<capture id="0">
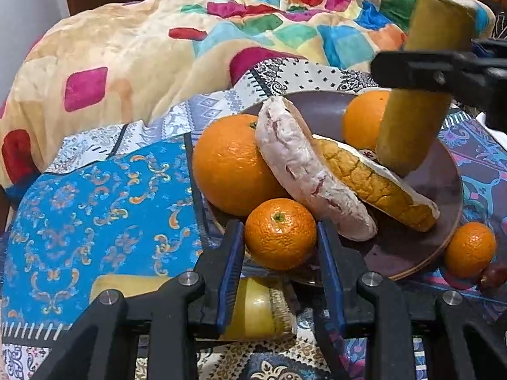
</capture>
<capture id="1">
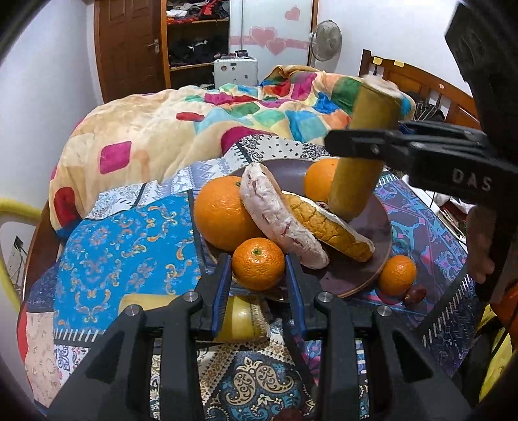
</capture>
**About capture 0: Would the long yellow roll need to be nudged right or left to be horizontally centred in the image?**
left

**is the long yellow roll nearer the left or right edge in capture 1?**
right

